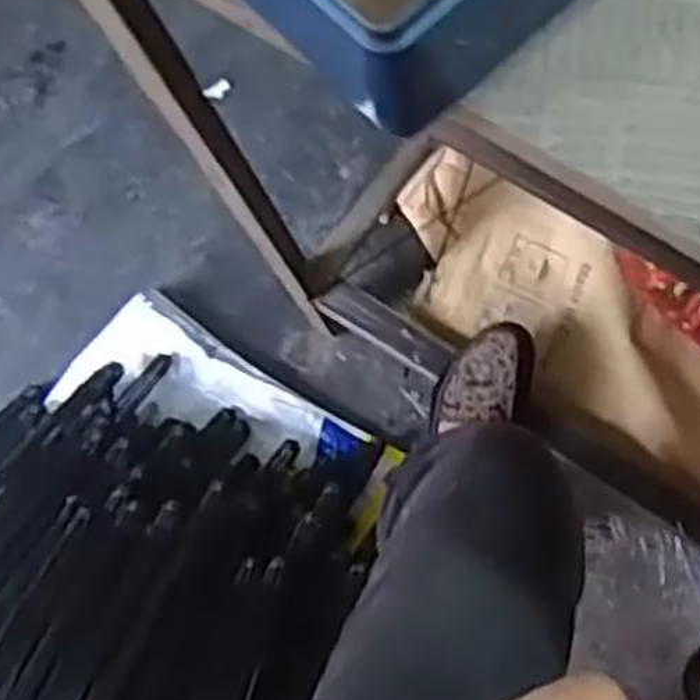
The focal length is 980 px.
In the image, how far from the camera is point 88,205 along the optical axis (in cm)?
128.3

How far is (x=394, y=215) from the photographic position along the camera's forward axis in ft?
3.879

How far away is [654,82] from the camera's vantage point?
1.050ft

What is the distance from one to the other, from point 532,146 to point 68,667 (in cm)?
77.3

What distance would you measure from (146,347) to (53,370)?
137mm

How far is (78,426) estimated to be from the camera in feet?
3.616

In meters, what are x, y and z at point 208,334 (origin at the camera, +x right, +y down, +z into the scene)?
(-0.160, -0.019, 1.177)

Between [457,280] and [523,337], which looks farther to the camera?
[457,280]

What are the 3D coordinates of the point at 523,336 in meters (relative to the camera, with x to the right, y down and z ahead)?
(0.168, -0.013, 0.925)

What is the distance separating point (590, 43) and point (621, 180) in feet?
0.174

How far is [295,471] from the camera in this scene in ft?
3.613

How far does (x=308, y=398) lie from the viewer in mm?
1136

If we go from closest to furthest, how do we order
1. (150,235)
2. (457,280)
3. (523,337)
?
1. (523,337)
2. (457,280)
3. (150,235)

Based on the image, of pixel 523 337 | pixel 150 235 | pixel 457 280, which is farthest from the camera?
pixel 150 235

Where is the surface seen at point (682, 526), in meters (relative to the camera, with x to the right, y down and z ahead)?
(0.321, 0.171, 0.912)

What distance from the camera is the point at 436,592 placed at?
1.624 ft

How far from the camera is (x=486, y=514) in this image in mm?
511

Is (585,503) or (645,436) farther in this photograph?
(585,503)

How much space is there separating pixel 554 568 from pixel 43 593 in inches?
24.09

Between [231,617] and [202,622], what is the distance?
0.086 ft

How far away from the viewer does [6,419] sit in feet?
3.962

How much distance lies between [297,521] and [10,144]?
0.692 metres
